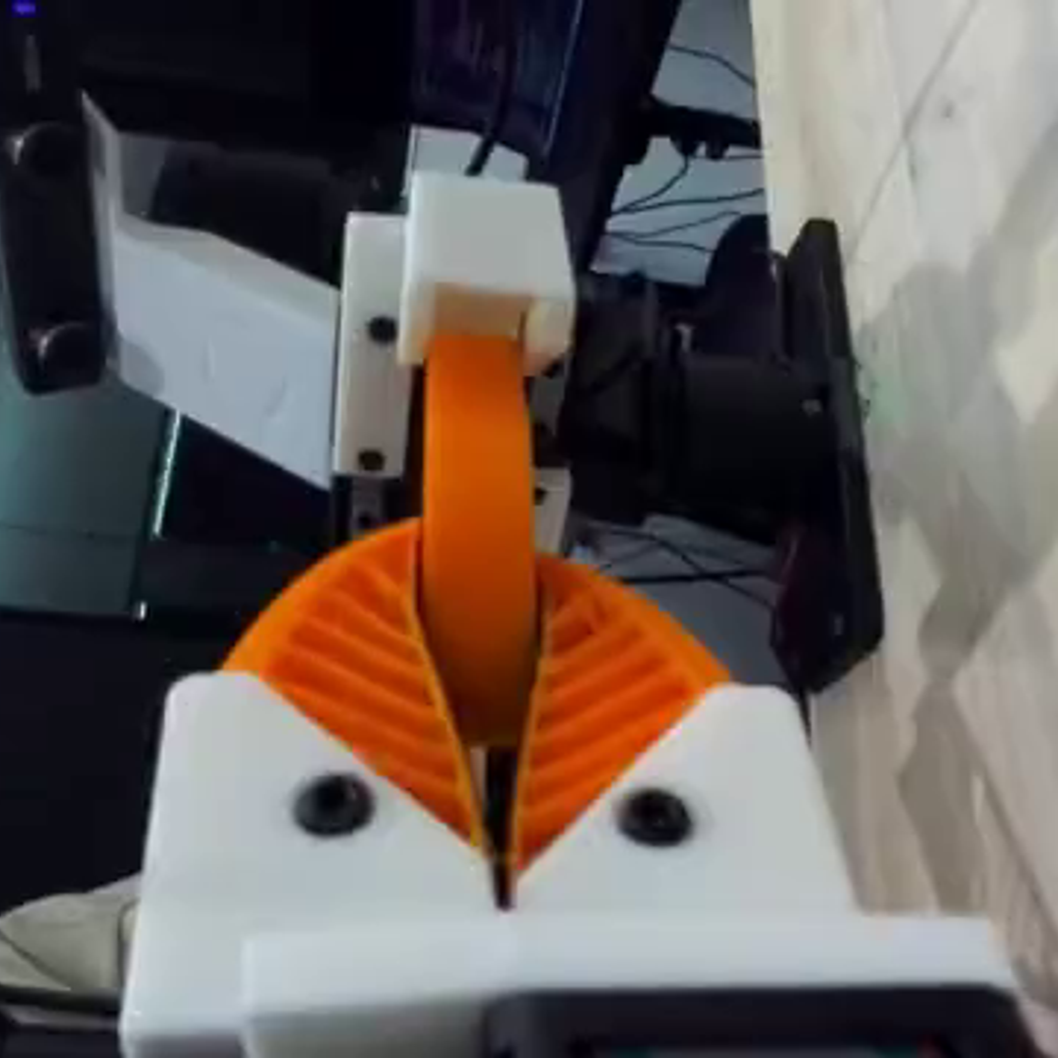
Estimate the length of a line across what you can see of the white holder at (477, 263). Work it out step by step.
Physical span: about 3.3 cm
Opposite edges: (404, 266), (571, 277)
Span in pixels = sqrt((571 - 404)^2 + (277 - 266)^2) = 167 px
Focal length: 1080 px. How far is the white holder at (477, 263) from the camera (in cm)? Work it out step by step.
Distance from the camera = focal length * physical span / span in pixels = 1080 * 3.3 / 167 = 21.3 cm
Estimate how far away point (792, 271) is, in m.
0.480
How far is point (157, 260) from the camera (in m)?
0.315
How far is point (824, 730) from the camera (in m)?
0.419
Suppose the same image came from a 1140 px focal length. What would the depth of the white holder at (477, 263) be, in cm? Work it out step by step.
Distance from the camera = focal length * physical span / span in pixels = 1140 * 3.3 / 167 = 22.5 cm
